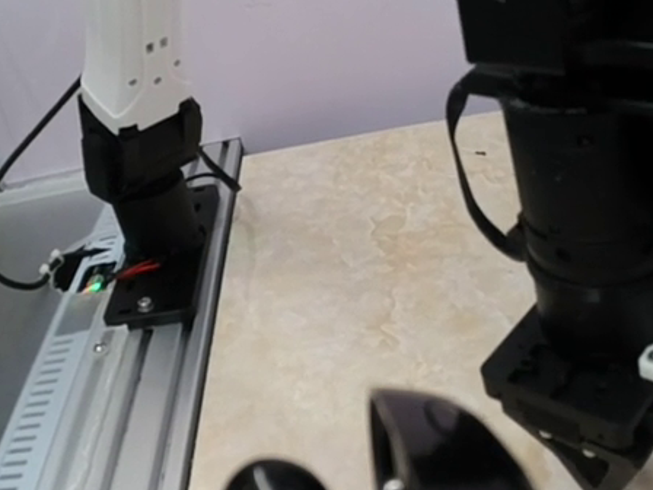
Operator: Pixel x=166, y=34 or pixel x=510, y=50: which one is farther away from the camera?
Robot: Pixel x=166, y=34 is farther.
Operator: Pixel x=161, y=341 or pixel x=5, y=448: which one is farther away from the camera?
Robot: Pixel x=161, y=341 is farther.
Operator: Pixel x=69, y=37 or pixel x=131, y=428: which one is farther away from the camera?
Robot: Pixel x=69, y=37 is farther.
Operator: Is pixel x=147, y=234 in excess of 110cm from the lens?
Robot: No
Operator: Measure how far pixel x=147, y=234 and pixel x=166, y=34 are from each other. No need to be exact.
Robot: ~17cm
